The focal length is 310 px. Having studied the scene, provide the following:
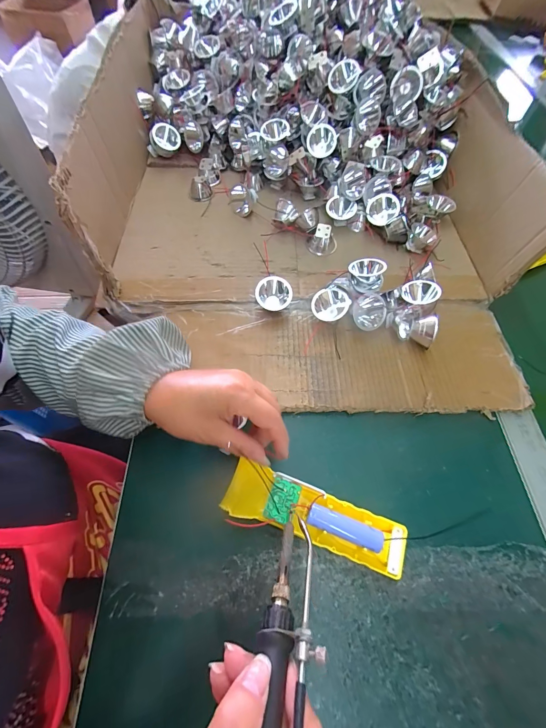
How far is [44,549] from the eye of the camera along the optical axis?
19.9cm

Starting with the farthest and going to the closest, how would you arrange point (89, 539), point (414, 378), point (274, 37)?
point (274, 37) > point (414, 378) > point (89, 539)

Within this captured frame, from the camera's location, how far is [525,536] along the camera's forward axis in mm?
287

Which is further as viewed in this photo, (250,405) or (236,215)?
(236,215)

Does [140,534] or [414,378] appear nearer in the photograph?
[140,534]

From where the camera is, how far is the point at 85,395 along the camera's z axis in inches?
10.22

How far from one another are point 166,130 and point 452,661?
0.738 meters

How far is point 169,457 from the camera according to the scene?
309mm

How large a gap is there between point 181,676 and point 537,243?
1.758 ft

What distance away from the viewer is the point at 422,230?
0.436 metres

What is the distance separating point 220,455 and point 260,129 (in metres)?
0.494

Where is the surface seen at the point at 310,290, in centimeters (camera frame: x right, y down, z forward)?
(5.0, -9.7, 41.3)

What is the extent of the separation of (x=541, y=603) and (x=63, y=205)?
0.558 meters

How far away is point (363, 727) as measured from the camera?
8.85 inches

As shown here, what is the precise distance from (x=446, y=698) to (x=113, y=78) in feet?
2.473

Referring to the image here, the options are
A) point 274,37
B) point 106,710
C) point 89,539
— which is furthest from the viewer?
point 274,37

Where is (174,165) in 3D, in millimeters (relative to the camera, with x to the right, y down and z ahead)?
(-170, -343, 539)

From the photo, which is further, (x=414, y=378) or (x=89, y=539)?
(x=414, y=378)

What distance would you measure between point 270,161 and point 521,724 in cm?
66.8

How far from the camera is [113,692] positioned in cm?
22.6

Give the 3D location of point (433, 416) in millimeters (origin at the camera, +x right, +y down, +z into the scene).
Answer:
(176, 58, 342)

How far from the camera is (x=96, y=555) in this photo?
0.297 metres

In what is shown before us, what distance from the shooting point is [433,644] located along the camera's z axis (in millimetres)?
248
